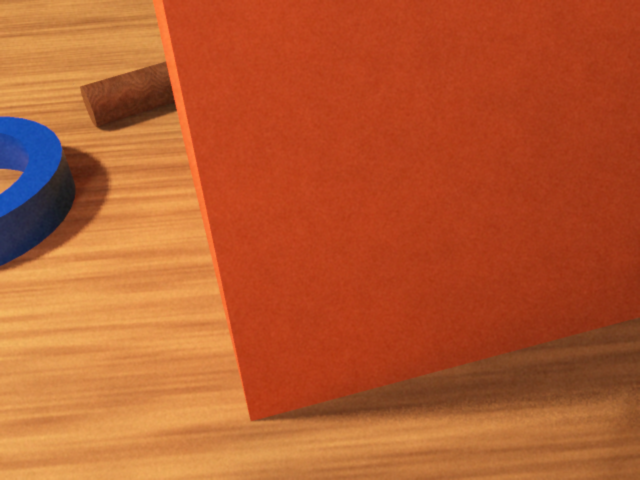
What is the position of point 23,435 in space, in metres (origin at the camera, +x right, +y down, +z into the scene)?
(-0.107, 0.070, 0.245)

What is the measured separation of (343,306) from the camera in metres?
0.22

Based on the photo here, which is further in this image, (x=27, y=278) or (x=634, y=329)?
(x=27, y=278)

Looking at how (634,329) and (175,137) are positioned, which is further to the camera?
(175,137)

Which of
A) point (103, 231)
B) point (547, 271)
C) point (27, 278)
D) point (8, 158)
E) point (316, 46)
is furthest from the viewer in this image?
point (8, 158)

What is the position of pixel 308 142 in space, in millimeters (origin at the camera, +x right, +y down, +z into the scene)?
(-3, -25, 177)

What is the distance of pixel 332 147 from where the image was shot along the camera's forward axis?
18.0 cm

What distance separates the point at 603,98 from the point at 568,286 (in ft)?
0.25

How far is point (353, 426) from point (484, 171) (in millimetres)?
102

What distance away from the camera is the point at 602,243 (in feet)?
0.77

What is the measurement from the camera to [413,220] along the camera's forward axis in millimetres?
204

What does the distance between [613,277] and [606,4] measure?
0.11m

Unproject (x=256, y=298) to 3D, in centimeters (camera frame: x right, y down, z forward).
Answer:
(-1.9, 1.8, 20.7)

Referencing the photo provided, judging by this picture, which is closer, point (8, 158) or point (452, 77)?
point (452, 77)

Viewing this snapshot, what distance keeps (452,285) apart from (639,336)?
90 millimetres

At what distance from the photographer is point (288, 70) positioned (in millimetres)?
162

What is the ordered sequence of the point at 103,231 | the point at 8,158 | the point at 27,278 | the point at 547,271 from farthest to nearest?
the point at 8,158
the point at 103,231
the point at 27,278
the point at 547,271

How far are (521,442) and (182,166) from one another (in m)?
0.23

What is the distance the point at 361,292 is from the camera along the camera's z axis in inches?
8.57

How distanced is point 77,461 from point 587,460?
0.17 metres

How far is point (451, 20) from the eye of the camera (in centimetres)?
16.6

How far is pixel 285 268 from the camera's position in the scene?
202 mm

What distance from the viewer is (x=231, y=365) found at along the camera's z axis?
264 millimetres
